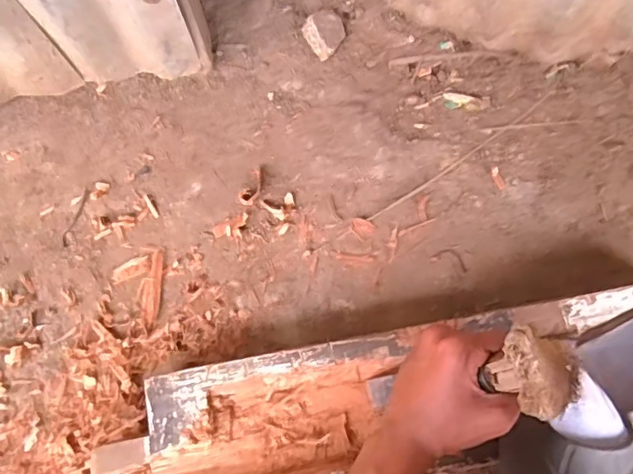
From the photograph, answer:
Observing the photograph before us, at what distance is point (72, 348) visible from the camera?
54.9 centimetres

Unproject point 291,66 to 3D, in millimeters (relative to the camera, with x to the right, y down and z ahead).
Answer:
(-29, -203, 617)

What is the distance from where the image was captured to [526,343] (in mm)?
351

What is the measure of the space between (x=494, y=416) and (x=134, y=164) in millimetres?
447

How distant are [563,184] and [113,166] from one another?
0.506 m

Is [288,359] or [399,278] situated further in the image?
[399,278]

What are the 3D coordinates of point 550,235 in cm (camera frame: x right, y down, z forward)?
(26.1, -0.2, 57.2)

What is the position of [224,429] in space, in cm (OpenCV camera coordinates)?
(-8.6, 18.0, 49.4)

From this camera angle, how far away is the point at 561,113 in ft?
2.048

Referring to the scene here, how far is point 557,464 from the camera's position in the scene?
1.400 feet

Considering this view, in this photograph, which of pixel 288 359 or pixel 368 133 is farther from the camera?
pixel 368 133

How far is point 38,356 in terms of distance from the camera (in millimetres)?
548

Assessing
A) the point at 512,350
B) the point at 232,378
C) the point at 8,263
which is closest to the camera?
the point at 512,350

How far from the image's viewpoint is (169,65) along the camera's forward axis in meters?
0.559

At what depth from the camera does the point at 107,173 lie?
1.909 feet

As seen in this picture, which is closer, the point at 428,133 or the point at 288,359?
the point at 288,359

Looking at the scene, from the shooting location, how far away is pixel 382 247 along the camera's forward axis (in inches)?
22.28

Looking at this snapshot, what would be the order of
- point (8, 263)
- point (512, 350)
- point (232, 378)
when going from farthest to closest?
point (8, 263), point (232, 378), point (512, 350)

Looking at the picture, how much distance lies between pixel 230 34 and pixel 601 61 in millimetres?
438

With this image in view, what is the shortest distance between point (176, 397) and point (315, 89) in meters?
0.370

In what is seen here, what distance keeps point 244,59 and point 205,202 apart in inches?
7.03

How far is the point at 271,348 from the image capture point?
1.808ft

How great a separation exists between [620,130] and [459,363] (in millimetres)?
405
